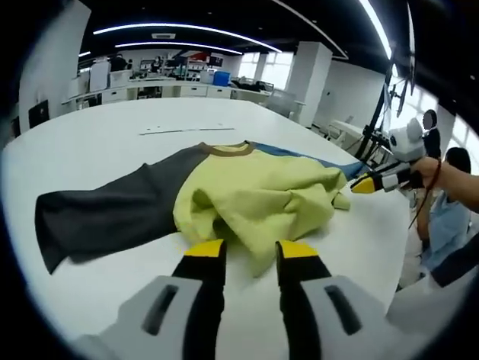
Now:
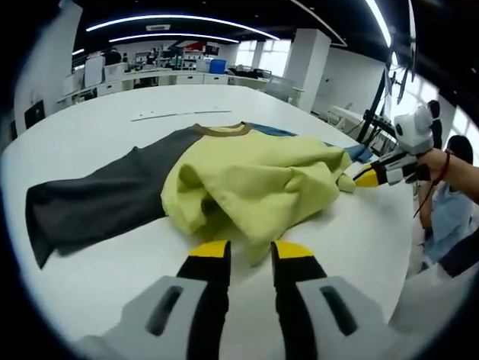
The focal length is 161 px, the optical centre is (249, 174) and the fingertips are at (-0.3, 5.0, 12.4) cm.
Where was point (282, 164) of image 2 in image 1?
[282, 187]
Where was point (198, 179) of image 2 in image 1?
[209, 202]
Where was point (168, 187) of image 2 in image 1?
[180, 205]
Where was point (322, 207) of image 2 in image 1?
[318, 225]
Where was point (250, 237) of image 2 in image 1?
[254, 252]
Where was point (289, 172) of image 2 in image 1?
[288, 195]
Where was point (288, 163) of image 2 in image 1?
[288, 186]
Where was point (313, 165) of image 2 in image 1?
[310, 187]
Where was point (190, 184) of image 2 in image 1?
[201, 204]
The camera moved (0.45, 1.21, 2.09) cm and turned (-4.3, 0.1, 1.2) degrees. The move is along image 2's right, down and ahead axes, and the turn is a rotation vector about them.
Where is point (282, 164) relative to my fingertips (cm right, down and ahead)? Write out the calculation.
In image 1: (282, 187)
Lens distortion: too large to triangulate
Depth by eye ≈ 18.0 cm
Right of the camera = (x − centre x) × depth / focal length = (282 − 249) × 18.0 / 161 = 3.7 cm
Down from the camera = (y − centre y) × depth / focal length = (164 − 174) × 18.0 / 161 = -1.1 cm
Offset = (right, down, depth) − fingertips = (3.7, -1.1, 18.0) − (-0.3, 5.0, 12.4) = (4.0, -6.1, 5.6) cm
If I closed now, would that point be between the fingertips? no
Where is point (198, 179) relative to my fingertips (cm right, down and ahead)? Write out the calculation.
In image 1: (209, 202)
Lens distortion: small
Without the rotation = (209, 202) rotated by (4.3, -0.1, -1.2) degrees = (210, 191)
Parallax in x = 210 − 198 = 12 px
Pixels from centre = 210 − 249 = -39 px
Depth = (focal length × move right − pixels from centre × move ahead) / parallax = (161 × 0.45 − (-39) × 2.09) / 12 = (72.45 − (-81.51)) / 12 = 153.96 / 12 = 12.8 cm
Right of the camera = (x − centre x) × depth / focal length = (198 − 249) × 12.8 / 161 = -4.1 cm
Down from the camera = (y − centre y) × depth / focal length = (179 − 174) × 12.8 / 161 = 0.4 cm
Offset = (right, down, depth) − fingertips = (-4.1, 0.4, 12.8) − (-0.3, 5.0, 12.4) = (-3.8, -4.6, 0.4) cm
If I closed now, would that point be between the fingertips? no
